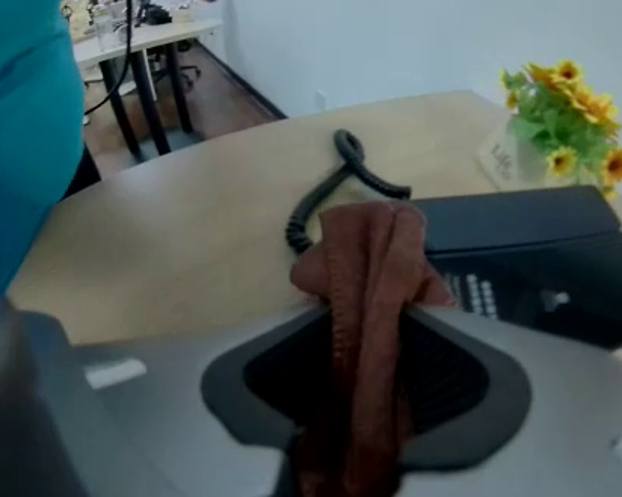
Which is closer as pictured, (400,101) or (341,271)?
(341,271)

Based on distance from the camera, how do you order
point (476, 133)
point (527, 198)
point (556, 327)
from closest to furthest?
1. point (556, 327)
2. point (527, 198)
3. point (476, 133)

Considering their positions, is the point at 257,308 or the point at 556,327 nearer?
the point at 556,327

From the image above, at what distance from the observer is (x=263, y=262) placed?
0.546ft

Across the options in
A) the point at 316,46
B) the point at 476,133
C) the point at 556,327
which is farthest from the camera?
the point at 316,46

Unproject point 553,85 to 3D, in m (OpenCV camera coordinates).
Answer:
(0.226, -0.148, 0.102)

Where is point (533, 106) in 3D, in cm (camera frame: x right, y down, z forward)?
(22.8, -14.1, 13.4)

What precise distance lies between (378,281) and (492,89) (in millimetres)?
751

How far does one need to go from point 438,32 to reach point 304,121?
0.675 metres

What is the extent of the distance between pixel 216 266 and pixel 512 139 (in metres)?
0.327

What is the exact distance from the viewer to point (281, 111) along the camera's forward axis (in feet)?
4.964

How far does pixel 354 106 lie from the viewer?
0.315 m

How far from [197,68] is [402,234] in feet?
10.388

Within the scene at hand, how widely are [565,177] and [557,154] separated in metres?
0.025

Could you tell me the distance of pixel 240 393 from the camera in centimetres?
5.7

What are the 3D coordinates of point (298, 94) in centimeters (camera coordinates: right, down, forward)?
(-12.3, -95.8, 125.6)

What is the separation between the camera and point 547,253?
87mm

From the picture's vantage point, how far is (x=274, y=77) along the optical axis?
139.6 centimetres

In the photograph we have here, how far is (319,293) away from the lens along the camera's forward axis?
11.5cm

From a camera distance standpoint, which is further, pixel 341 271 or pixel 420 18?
pixel 420 18

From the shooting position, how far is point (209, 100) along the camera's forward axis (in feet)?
5.827

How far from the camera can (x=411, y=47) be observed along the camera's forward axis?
1.824 ft

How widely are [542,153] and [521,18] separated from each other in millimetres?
577
